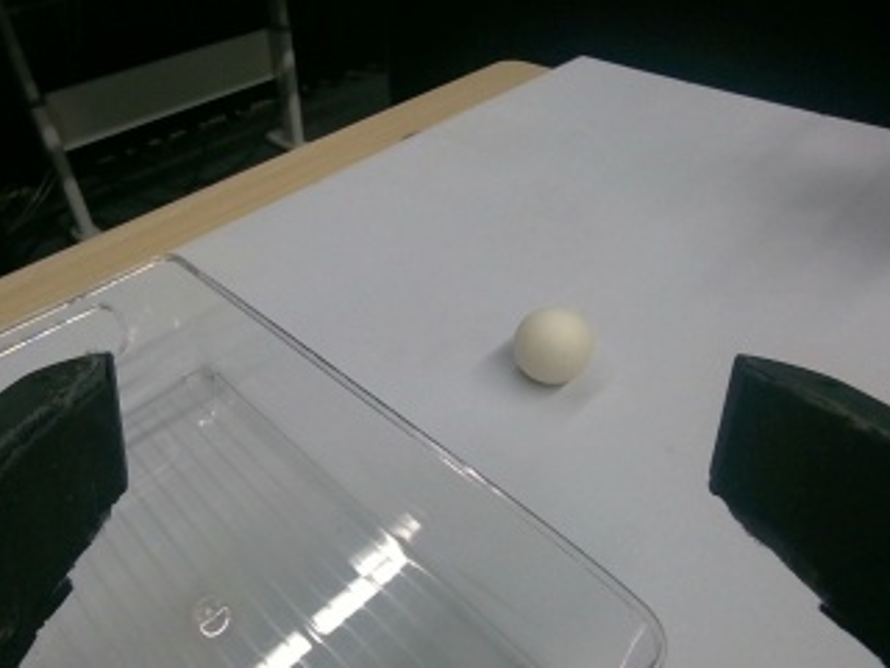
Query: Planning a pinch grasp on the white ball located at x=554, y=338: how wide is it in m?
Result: 0.040 metres
